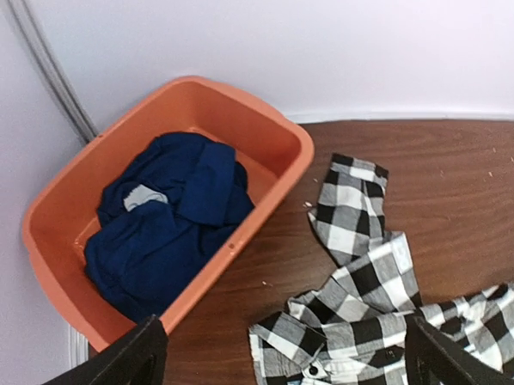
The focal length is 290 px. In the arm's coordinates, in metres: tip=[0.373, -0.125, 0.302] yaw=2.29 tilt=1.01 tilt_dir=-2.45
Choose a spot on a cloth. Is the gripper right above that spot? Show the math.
Cloth: at (176, 204)
Going straight down, the gripper lands at: (273, 351)
Gap right in the image ≈ -0.146 m
Gap up in the image ≈ 0.193 m
Image right, in the arm's axes = (cos(yaw), sin(yaw)) = (cos(2.29), sin(2.29)) = (-0.659, 0.752)
Image up, in the arm's axes = (-sin(yaw), cos(yaw)) = (-0.752, -0.659)
Move = gap right × image right + gap up × image up = -0.146 × (-0.659, 0.752) + 0.193 × (-0.752, -0.659) = (-0.049, -0.237) m
Target = tip + move = (0.373, -0.125) + (-0.049, -0.237) = (0.324, -0.362) m
Length of the move = √((-0.049)² + (-0.237)²) = 0.242 m
Lined up (within 0.02 m)? 0.242 ≥ 0.02, so no
